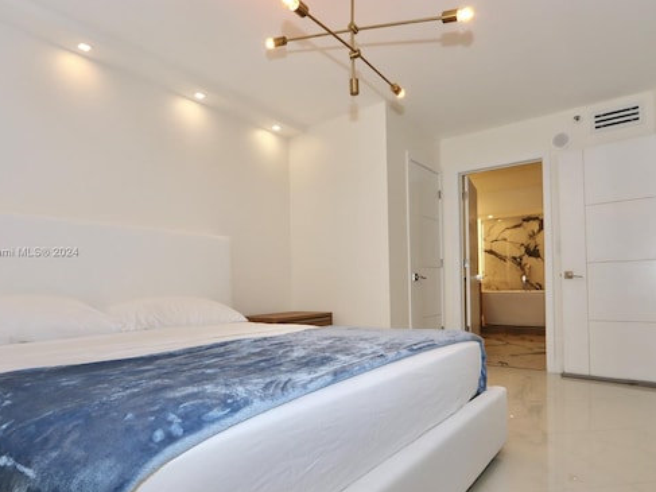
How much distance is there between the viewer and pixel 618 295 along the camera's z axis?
365cm

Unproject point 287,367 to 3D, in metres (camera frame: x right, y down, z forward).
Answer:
(-0.13, 0.38, 1.34)

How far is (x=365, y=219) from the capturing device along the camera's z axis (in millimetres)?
3957

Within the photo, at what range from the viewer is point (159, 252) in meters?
3.10

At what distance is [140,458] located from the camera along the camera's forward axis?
73 centimetres

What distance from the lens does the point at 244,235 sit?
13.0 ft

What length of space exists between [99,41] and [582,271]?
13.8 feet

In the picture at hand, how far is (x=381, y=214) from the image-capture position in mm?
3847

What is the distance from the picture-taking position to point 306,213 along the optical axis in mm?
4386

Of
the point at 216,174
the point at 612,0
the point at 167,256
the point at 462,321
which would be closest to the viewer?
the point at 612,0

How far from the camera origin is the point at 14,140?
2537 millimetres

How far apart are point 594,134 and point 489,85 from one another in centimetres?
123

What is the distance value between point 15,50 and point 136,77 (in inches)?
29.9

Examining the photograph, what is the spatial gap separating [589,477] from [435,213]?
10.5ft

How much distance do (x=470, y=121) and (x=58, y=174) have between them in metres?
3.63

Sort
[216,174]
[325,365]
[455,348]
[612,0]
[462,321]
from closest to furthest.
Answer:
1. [325,365]
2. [455,348]
3. [612,0]
4. [216,174]
5. [462,321]

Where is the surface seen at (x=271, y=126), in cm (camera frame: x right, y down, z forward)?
(-55, -116, 420)

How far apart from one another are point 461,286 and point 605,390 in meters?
1.66

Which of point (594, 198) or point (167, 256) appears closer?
point (167, 256)

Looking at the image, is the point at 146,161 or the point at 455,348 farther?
the point at 146,161

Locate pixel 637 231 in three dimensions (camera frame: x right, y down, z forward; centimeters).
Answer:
(262, -12, 357)

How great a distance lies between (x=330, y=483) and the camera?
1038 millimetres
